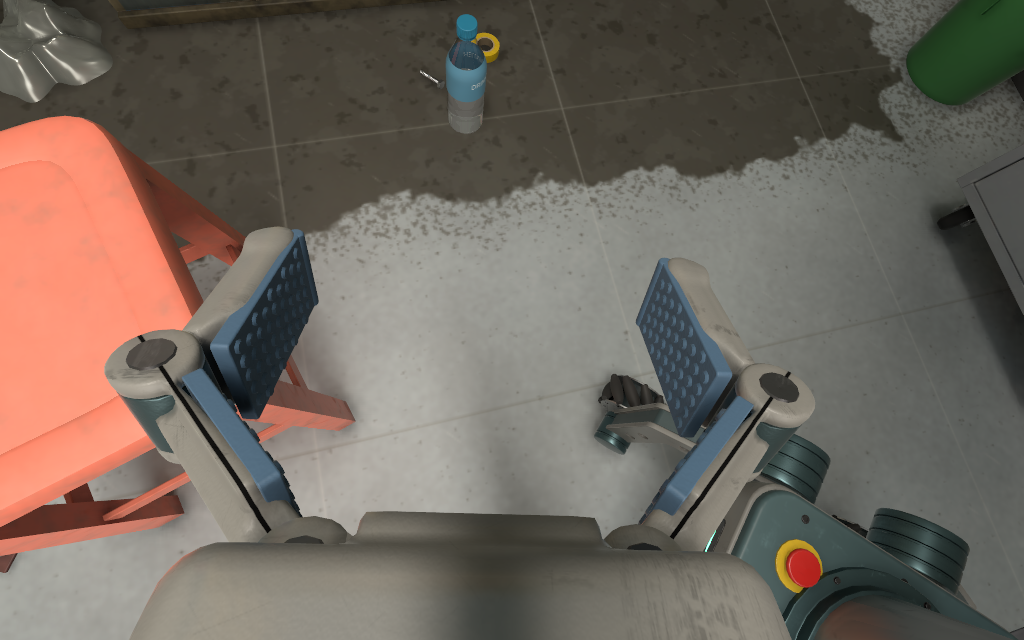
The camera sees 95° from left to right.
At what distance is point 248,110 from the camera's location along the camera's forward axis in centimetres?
94.2

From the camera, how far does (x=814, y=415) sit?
2.992 ft

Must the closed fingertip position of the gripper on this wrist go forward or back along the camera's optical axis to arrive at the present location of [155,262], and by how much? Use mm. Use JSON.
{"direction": "forward", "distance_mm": 269}

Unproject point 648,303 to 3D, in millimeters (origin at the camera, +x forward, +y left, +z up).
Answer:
(138, -40, 5)

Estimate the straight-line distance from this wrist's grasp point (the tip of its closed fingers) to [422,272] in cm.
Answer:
78.4

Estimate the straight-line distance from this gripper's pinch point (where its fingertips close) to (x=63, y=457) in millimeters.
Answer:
424

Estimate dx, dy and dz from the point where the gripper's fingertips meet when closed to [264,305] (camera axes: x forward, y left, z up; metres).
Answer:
(-0.031, 0.047, -0.009)

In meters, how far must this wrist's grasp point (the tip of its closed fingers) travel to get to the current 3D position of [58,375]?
0.43

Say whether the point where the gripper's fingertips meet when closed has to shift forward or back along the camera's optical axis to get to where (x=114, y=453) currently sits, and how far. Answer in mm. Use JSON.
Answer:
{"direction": "forward", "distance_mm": 234}

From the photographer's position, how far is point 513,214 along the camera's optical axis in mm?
949

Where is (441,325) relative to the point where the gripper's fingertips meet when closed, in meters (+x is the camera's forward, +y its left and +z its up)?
(0.741, 0.124, -0.023)

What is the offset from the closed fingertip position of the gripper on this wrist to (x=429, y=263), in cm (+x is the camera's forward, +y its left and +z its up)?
(76.8, 15.2, 9.7)

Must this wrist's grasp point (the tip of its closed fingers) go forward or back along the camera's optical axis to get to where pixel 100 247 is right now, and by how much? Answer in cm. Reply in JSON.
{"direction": "forward", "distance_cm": 26.9}

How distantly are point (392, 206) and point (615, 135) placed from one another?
1.661ft

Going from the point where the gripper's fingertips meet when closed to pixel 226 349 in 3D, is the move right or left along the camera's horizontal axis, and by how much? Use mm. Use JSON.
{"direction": "left", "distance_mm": 48}

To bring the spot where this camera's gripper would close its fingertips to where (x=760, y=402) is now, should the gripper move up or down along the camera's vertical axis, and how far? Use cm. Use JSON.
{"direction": "down", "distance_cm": 2.9}

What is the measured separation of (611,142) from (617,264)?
0.28m

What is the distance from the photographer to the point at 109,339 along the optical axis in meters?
0.39

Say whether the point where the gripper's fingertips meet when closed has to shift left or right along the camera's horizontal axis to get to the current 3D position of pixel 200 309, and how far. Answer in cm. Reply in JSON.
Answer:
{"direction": "left", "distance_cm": 5.7}

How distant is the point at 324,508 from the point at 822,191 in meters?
1.20
